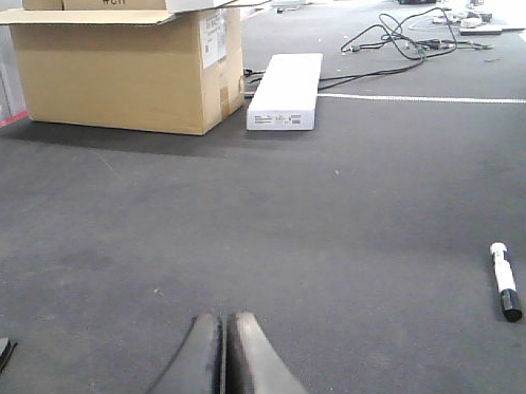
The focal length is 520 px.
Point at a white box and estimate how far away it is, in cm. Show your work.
Position in the image: (285, 96)
Edges: (256, 91), (316, 91)
Size in pixels = 316 − 256 = 60 px
Actual size ≈ 13.5 cm
Distance = focal length × actual size ÷ size in pixels = 520 × 13.5 ÷ 60 = 117.0 cm
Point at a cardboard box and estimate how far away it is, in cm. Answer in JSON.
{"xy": [153, 70], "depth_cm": 106.1}
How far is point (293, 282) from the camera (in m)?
0.614
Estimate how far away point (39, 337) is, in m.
0.552
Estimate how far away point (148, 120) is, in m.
1.125
